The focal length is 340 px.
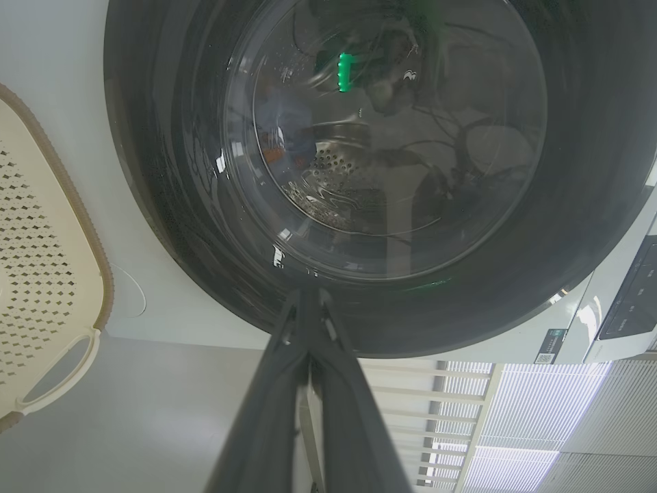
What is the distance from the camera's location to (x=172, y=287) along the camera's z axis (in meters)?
0.453

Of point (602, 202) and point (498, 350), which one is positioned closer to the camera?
point (602, 202)

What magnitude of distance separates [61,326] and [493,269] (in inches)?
19.10

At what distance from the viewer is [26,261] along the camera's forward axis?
1.266 ft

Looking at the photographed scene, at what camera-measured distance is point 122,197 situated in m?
0.382

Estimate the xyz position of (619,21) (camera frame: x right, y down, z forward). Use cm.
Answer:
(19.5, -15.0, 21.5)

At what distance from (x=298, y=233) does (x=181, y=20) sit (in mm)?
226

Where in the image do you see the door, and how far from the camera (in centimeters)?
[599,172], 27.1 centimeters

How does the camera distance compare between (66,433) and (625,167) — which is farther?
(66,433)

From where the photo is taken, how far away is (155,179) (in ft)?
1.059

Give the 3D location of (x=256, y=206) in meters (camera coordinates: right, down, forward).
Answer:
(-0.078, -0.043, 0.364)

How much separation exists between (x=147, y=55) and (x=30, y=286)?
13.03 inches

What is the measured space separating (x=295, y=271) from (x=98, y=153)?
0.253 m

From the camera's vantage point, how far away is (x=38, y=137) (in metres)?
0.314

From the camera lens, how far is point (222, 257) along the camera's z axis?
36.5cm

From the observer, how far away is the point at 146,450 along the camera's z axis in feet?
2.180

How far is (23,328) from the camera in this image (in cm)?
37.4

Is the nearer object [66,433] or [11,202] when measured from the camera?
[11,202]
